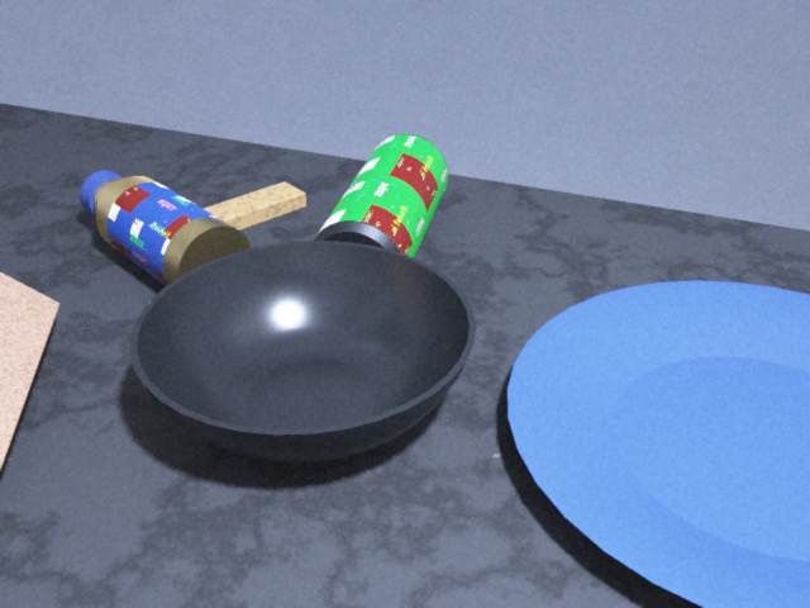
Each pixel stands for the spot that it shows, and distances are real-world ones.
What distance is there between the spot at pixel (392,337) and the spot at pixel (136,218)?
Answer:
6.5 in
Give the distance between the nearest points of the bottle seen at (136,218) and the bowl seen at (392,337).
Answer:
1.2 in
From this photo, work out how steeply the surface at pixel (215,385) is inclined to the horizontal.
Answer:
35 degrees
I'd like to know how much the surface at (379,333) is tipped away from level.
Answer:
42 degrees
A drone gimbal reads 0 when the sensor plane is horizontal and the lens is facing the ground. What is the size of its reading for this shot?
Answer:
58 degrees
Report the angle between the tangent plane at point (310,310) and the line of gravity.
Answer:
46 degrees
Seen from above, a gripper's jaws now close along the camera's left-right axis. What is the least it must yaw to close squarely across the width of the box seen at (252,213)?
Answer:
49 degrees
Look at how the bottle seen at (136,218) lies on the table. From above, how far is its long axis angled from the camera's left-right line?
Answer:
46 degrees
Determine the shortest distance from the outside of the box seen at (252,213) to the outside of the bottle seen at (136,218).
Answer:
0.6 in
